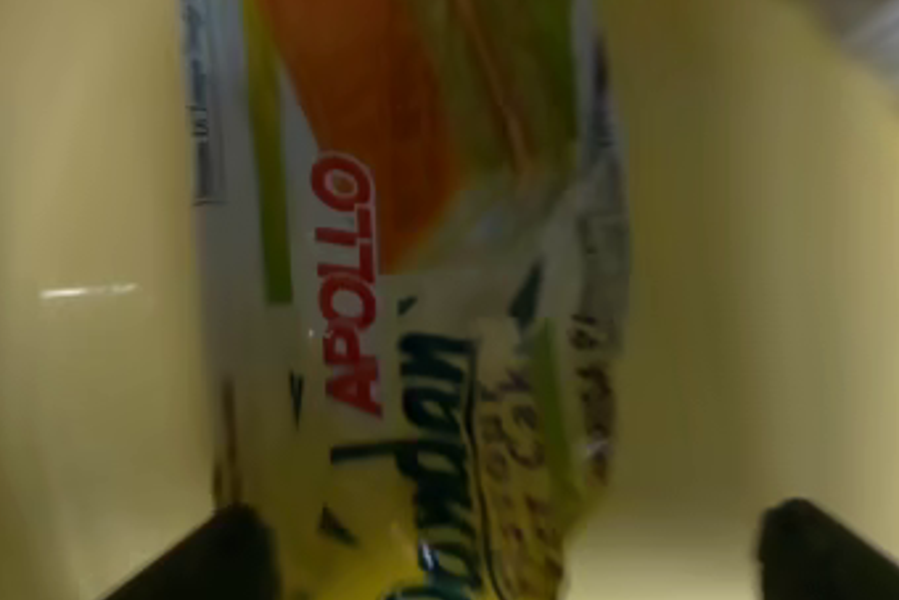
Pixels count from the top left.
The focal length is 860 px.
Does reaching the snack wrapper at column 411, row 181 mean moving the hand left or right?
left
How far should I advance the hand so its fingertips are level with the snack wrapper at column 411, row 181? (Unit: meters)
0.022
